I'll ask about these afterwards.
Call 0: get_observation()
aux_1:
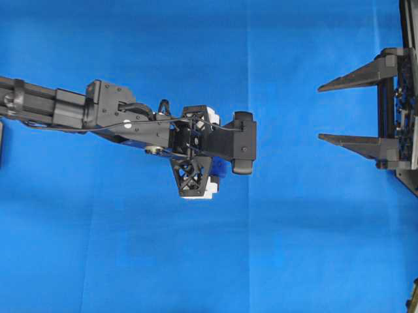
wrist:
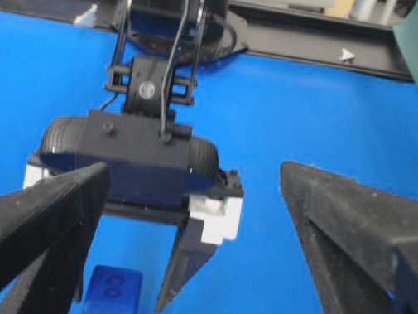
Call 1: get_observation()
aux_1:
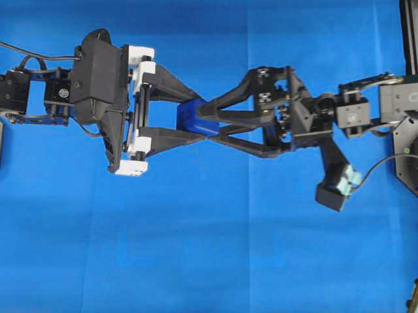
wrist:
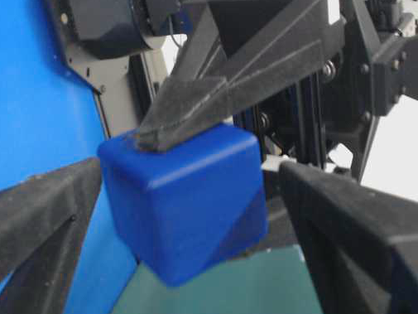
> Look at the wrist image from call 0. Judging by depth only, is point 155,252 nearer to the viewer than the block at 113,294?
nope
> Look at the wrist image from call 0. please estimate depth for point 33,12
roughly 30.6 inches
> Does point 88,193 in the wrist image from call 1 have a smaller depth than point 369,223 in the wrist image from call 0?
nope
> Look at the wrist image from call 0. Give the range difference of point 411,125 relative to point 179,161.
roughly 18.5 inches
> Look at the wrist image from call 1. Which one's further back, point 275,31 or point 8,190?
point 275,31
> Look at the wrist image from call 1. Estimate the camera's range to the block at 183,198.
roughly 6.1 inches
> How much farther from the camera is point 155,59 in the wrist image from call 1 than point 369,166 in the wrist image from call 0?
16.0 inches
